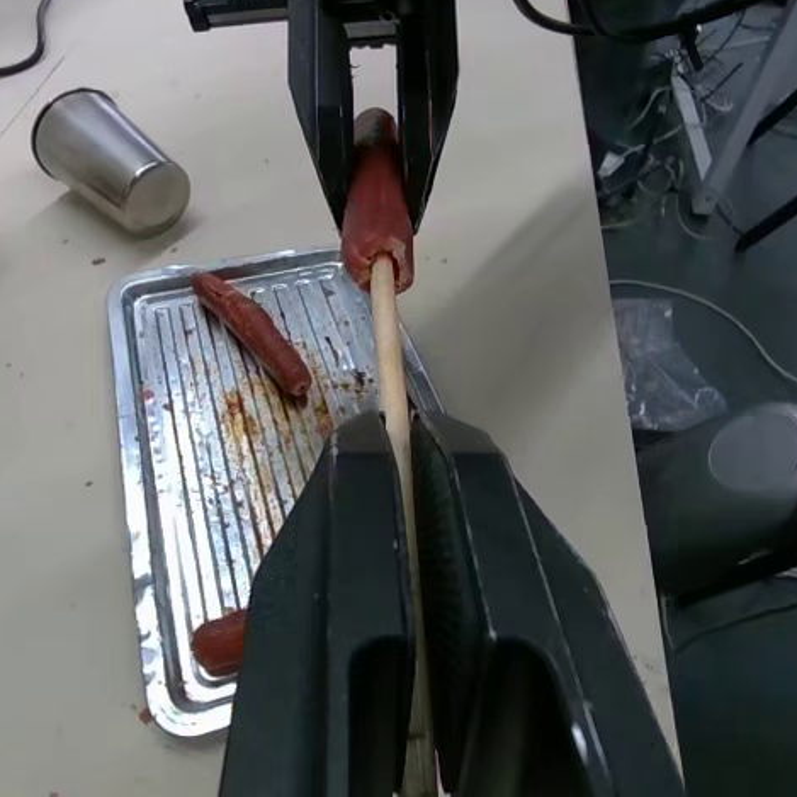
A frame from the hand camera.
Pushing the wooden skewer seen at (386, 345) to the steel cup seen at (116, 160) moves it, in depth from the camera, farther
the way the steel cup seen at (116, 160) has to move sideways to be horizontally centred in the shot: right.
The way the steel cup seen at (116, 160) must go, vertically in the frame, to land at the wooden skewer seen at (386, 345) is down.
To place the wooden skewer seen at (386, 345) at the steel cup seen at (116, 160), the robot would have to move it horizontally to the left in the image.
